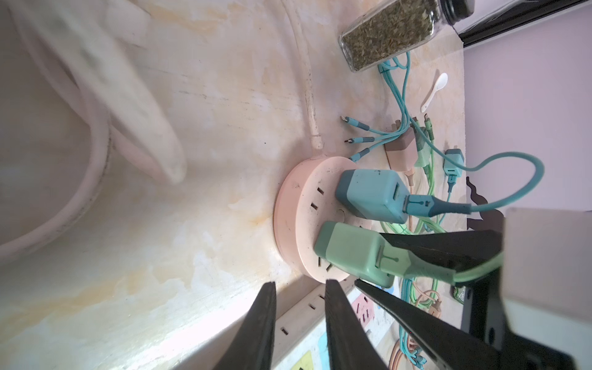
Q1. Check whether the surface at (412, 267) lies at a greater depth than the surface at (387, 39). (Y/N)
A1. N

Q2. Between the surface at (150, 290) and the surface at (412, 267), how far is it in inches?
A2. Around 6.1 inches, point to point.

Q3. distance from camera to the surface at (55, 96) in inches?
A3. Roughly 3.7 inches from the viewpoint.

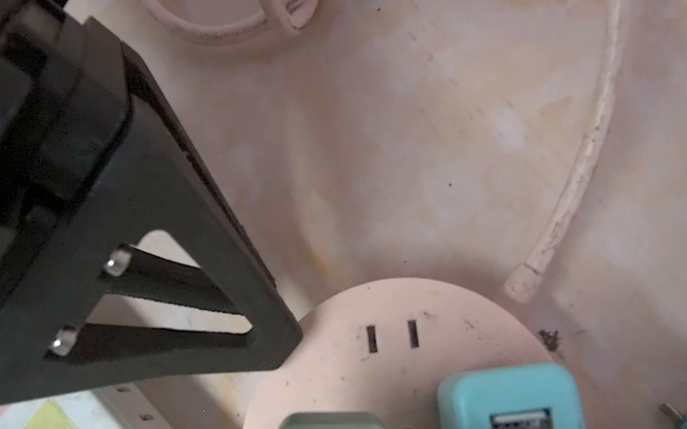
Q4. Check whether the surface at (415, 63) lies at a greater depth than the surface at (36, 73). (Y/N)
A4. Y

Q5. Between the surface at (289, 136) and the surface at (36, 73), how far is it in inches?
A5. Around 5.0 inches, point to point.

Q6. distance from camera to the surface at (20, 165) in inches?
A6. Roughly 3.4 inches from the viewpoint.

